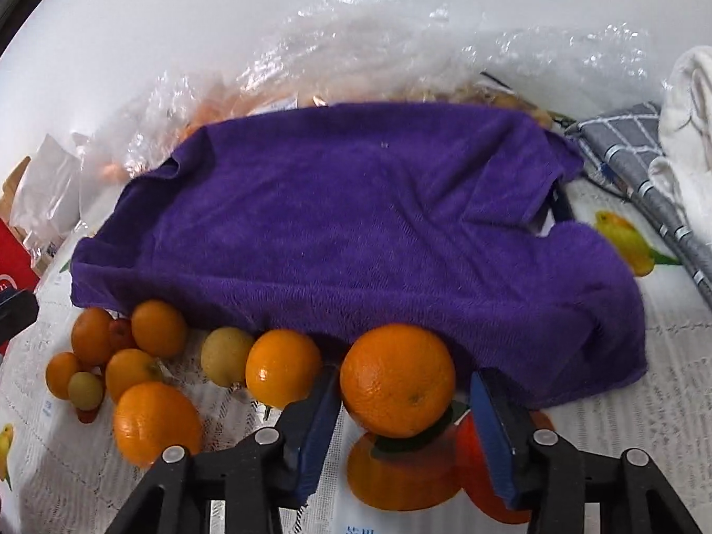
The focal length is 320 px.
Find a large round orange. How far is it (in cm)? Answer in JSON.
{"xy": [398, 372], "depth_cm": 9.9}
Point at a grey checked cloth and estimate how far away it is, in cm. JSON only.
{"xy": [620, 145], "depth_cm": 19.8}
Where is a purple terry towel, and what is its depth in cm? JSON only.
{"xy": [334, 220], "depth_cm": 19.4}
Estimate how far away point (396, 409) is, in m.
0.097
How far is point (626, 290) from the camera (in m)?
0.110
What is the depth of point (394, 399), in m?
0.097
